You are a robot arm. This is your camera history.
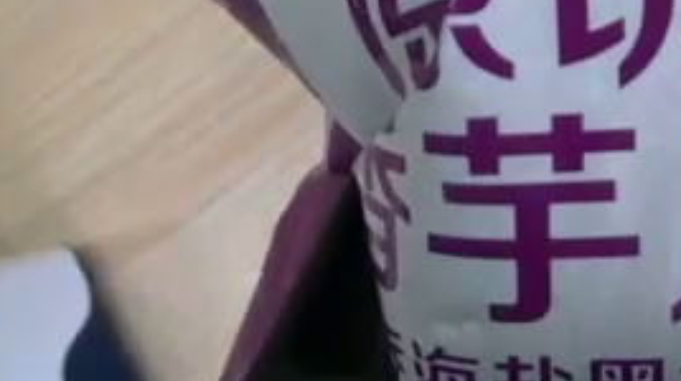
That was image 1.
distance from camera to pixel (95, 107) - 31 centimetres
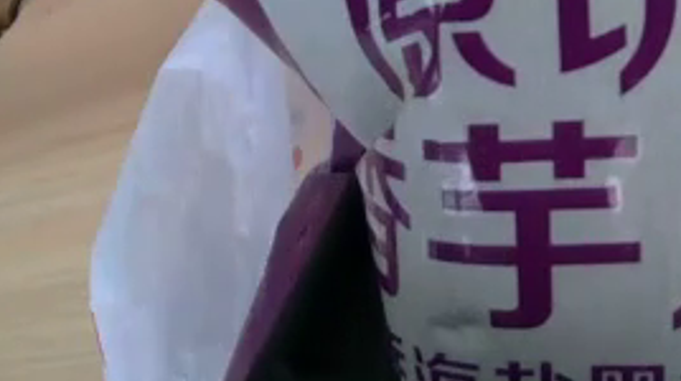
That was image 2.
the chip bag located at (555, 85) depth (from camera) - 6 centimetres
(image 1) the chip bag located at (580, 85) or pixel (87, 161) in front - the chip bag located at (580, 85)
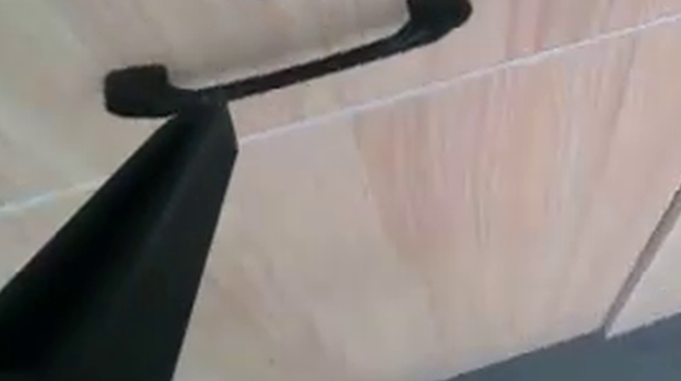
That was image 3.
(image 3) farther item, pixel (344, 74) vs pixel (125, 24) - pixel (344, 74)
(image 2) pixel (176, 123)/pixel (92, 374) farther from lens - pixel (92, 374)
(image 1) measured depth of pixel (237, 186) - 28 centimetres
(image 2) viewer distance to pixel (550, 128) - 6 centimetres
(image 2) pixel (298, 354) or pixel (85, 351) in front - pixel (298, 354)
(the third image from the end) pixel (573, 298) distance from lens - 7 centimetres
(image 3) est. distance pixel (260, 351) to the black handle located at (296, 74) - 40 centimetres
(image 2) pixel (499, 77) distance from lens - 6 centimetres
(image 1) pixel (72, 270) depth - 31 centimetres
